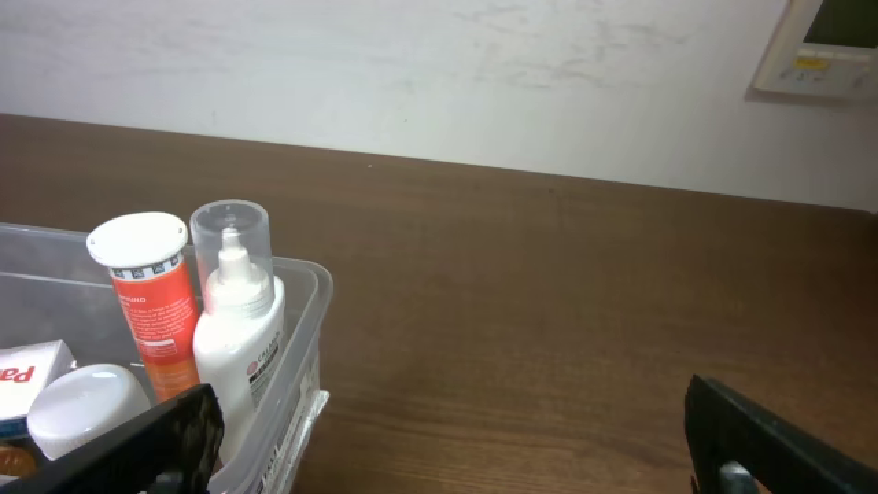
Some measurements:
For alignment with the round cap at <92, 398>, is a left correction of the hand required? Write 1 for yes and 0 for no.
1
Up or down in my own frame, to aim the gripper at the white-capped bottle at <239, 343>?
Down.
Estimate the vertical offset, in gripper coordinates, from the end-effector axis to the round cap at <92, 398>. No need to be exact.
Down 4 centimetres.
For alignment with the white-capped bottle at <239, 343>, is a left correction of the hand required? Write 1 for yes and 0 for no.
1
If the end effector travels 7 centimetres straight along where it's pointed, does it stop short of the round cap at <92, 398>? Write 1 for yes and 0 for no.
0
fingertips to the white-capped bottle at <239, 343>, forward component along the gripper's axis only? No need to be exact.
Approximately 8 centimetres.
